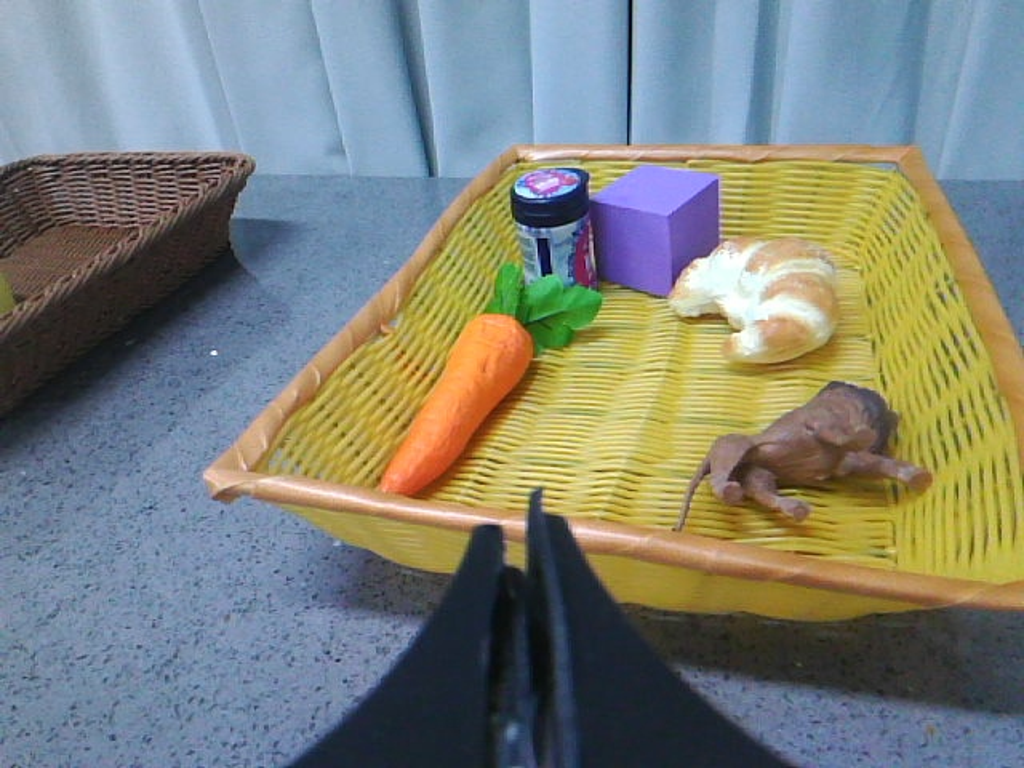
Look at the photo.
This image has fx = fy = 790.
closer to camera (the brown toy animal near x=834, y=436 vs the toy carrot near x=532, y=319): The brown toy animal.
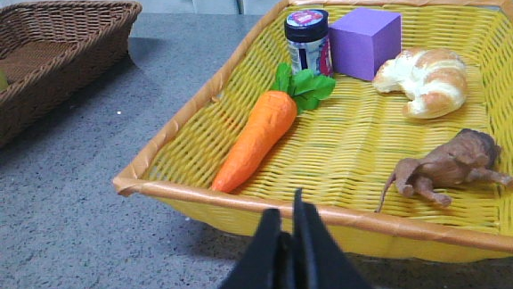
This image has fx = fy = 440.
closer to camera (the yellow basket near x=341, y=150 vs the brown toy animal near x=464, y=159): The brown toy animal.
